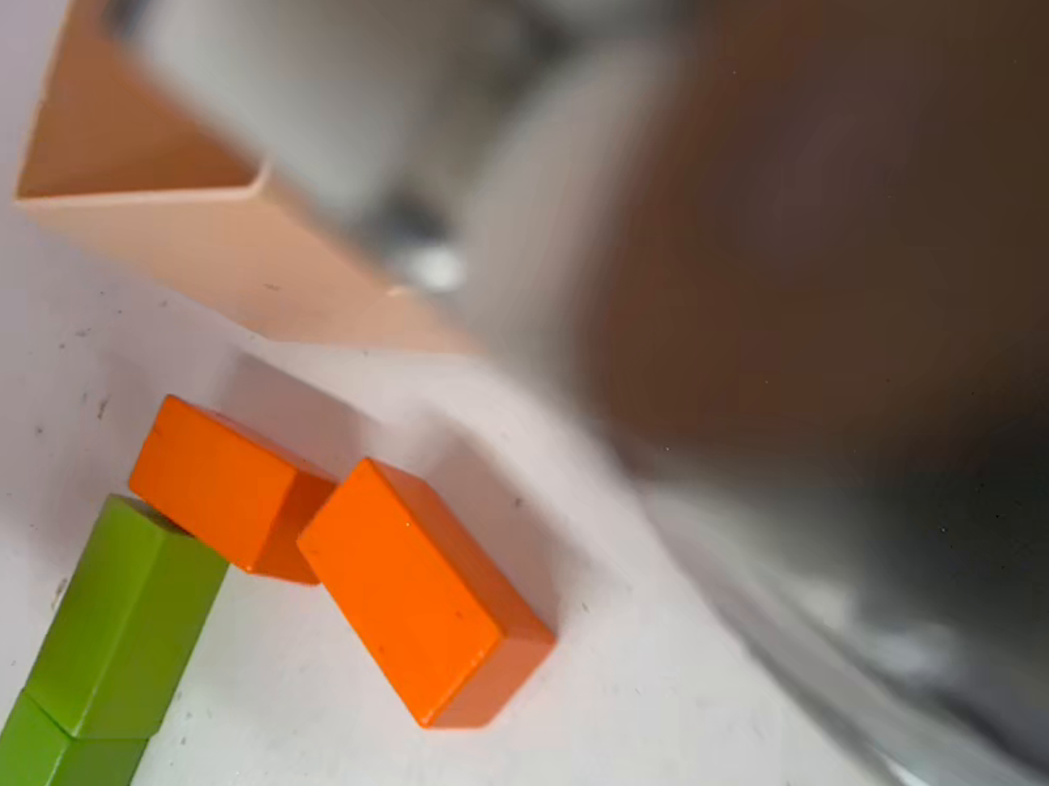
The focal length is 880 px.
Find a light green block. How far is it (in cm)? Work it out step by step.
Position in the image: (141, 590)
Endpoints: (62, 601), (190, 656)
Apparent size = √((190 - 62)² + (656 - 601)²) = 139 px
Physical size ≈ 4.0 cm
Distance = focal length · physical size / apparent size = 880 · 4.0 / 139 = 25.3 cm
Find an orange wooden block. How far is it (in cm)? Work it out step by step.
Position in the image: (211, 475)
Endpoints: (210, 545), (266, 441)
Apparent size = √((266 - 210)² + (545 - 441)²) = 118 px
Physical size ≈ 3.1 cm
Distance = focal length · physical size / apparent size = 880 · 3.1 / 118 = 23.1 cm
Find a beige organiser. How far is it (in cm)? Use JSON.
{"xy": [229, 208], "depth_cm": 18.0}
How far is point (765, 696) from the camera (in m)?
0.192
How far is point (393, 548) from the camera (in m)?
0.212
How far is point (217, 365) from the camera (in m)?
0.298
